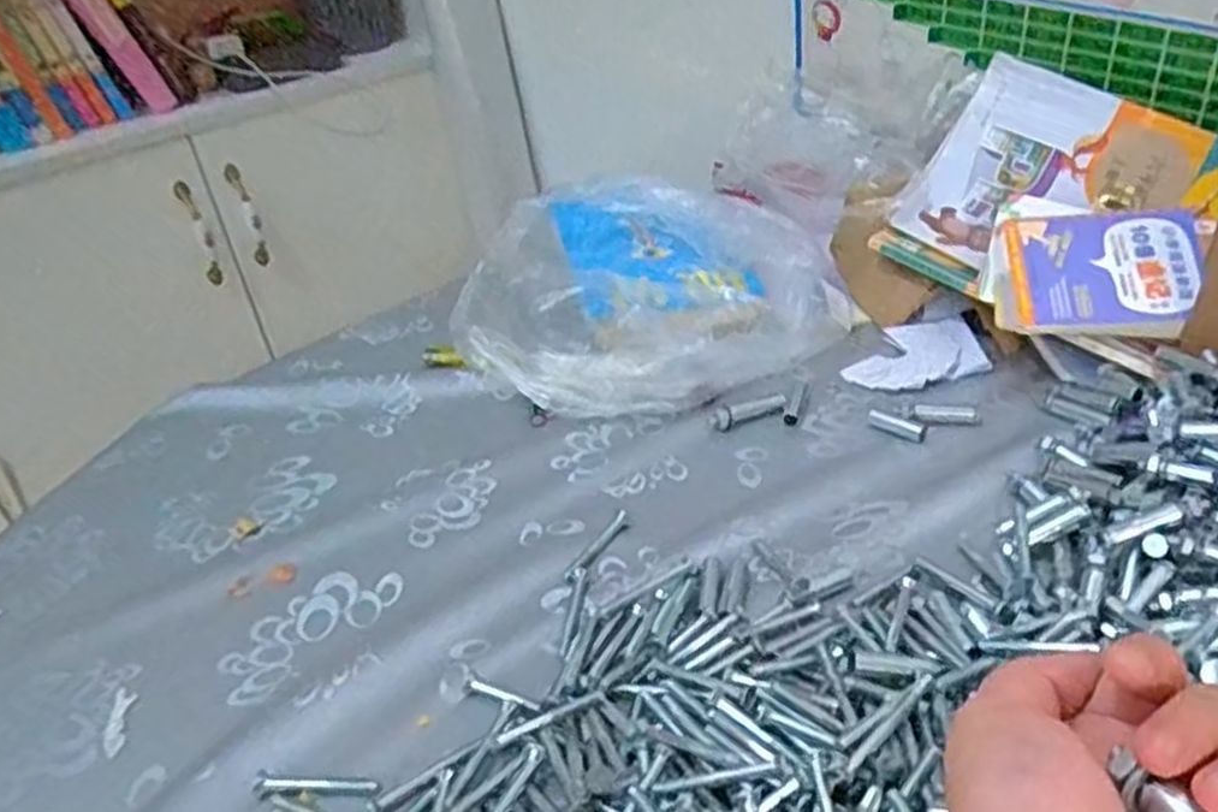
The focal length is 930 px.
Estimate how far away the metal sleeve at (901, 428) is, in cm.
60.6
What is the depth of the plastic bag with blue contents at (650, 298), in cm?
71.3
